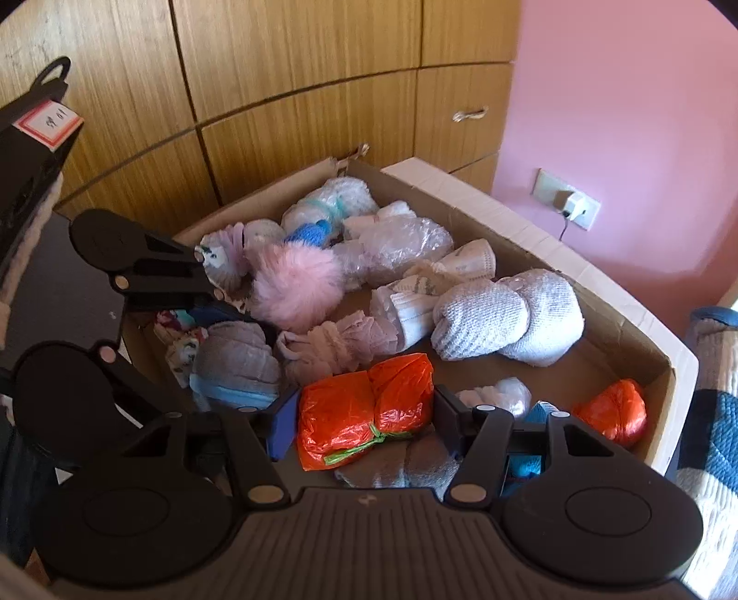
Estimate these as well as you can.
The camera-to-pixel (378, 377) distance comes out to 137 mm.
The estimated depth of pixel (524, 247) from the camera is 235 mm.
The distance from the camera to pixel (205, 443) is 81 mm.
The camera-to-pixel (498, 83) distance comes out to 568 mm.
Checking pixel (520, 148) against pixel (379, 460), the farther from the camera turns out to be pixel (520, 148).
